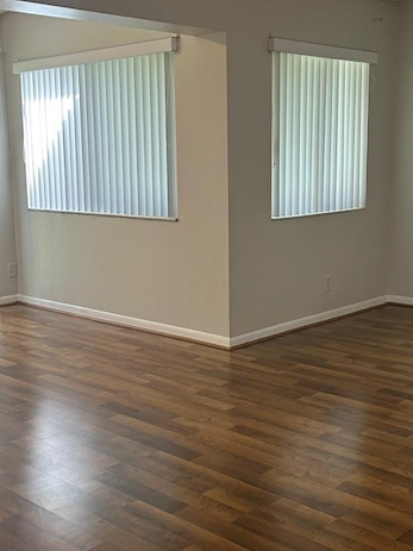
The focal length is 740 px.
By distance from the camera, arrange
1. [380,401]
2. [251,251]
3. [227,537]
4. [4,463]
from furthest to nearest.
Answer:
[251,251]
[380,401]
[4,463]
[227,537]

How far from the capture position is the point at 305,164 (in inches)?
222

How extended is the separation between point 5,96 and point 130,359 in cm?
300

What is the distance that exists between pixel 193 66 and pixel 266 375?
214 cm

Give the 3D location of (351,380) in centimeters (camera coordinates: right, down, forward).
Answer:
(87, 63, 446)

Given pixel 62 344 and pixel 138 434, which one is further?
pixel 62 344

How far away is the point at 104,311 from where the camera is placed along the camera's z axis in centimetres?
605

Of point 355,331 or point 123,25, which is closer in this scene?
point 123,25

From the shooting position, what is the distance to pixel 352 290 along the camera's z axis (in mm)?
6228

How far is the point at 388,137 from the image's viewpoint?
639 cm

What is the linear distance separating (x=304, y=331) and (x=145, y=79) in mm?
2215

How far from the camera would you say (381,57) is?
20.1 feet

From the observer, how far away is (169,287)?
18.0ft

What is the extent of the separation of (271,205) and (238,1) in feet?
4.61

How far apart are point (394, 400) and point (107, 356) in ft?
6.39

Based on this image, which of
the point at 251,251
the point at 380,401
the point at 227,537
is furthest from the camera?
the point at 251,251

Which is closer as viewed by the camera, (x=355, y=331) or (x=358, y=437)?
(x=358, y=437)

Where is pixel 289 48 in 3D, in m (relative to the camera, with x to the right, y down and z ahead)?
(0.59, -1.61, 5.25)

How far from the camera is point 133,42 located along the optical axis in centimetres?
536

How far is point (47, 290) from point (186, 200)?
1.96 meters

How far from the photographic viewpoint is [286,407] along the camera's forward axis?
4010 millimetres

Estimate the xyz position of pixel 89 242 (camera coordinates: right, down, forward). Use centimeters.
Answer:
(-95, -27, 607)

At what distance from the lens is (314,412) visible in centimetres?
393
